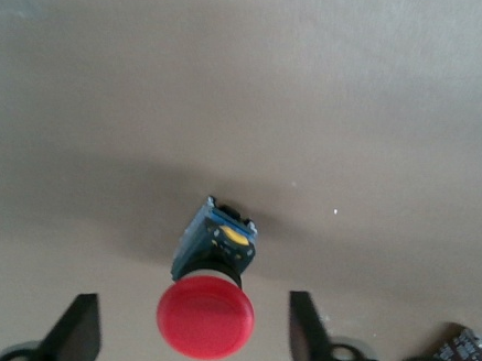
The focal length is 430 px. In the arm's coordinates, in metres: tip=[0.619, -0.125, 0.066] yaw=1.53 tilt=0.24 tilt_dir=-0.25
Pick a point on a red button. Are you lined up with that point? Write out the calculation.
Red button: at (205, 318)
Going straight down, the gripper lands at: (195, 306)
Offset right in the image ≈ 0.004 m
Offset up in the image ≈ -0.006 m
Image right, in the arm's axes = (cos(yaw), sin(yaw)) = (cos(1.53), sin(1.53)) = (0.041, 0.999)
Image up, in the arm's axes = (-sin(yaw), cos(yaw)) = (-0.999, 0.041)
Move = offset right × image right + offset up × image up = 0.004 × (0.041, 0.999) + (-0.006) × (-0.999, 0.041) = (0.006, 0.004) m
Goal = tip + move = (0.619, -0.125) + (0.006, 0.004) = (0.625, -0.121) m
Length of the move = √(0.006² + 0.004²) = 0.007 m
Lined up (within 0.02 m)? 0.007 < 0.02, so yes
